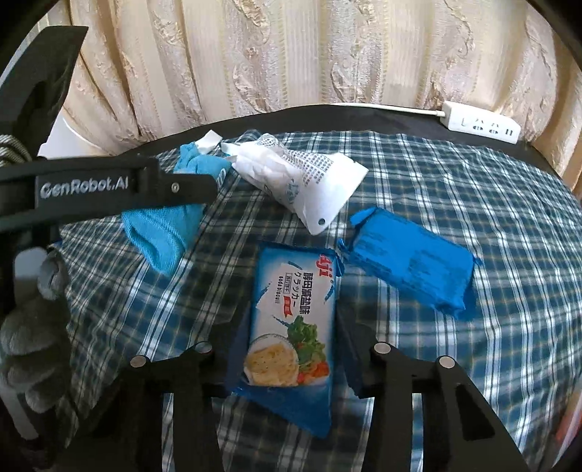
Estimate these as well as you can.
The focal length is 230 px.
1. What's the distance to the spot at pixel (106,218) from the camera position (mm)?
251
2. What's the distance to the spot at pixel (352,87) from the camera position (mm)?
296
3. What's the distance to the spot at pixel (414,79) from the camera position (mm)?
256
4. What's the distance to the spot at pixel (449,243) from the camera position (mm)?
118
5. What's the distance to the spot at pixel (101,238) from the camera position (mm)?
223
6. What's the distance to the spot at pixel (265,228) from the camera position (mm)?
180
